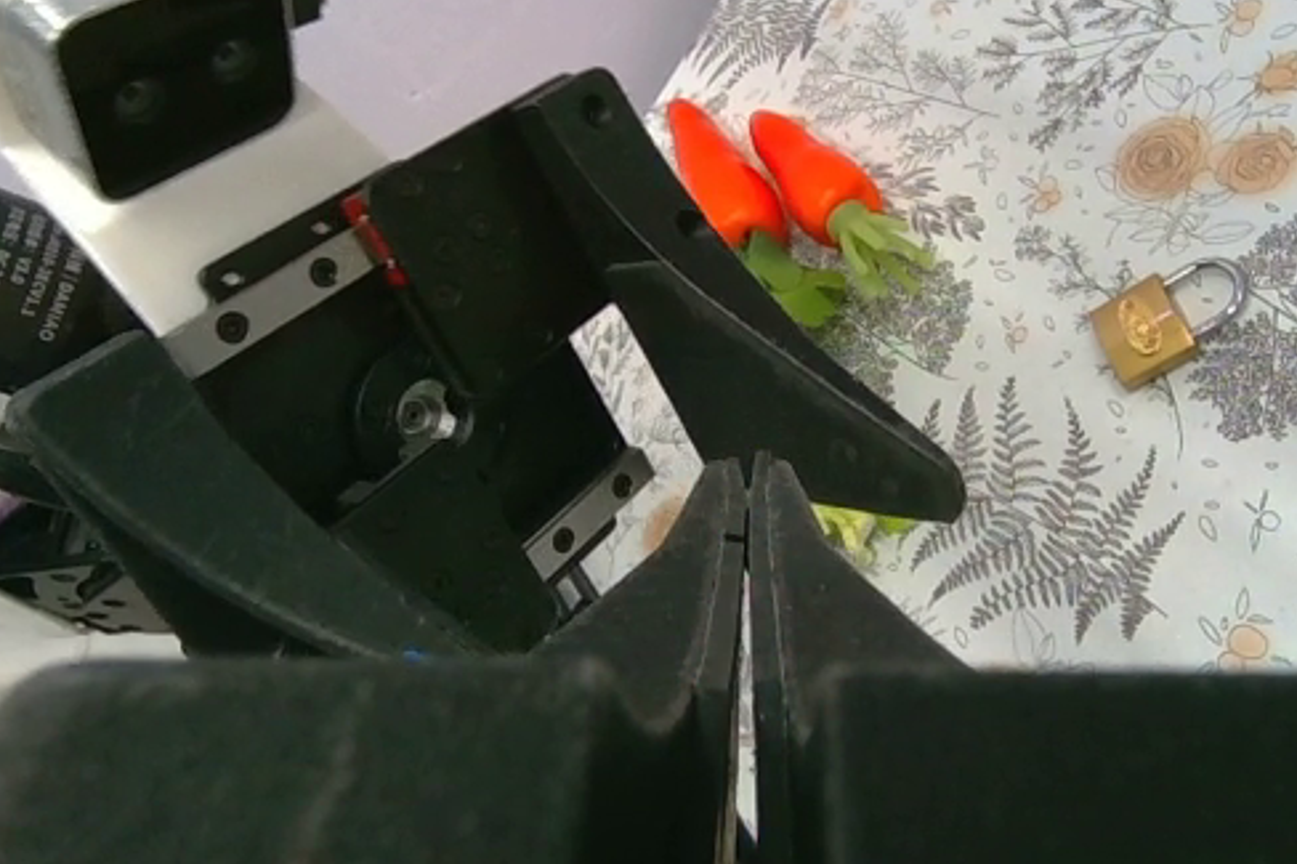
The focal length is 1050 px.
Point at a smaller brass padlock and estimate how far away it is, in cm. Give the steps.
Location: (1146, 338)
Edge pixels: (1106, 350), (1244, 281)
Span in pixels = √((1244 - 1106)² + (350 - 281)²) = 154 px
Real span ≈ 5.6 cm
Depth = focal length · real span / span in pixels = 1050 · 5.6 / 154 = 38.2 cm
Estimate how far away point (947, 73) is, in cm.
53.8
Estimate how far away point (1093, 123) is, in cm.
46.4
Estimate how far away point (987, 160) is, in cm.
49.8
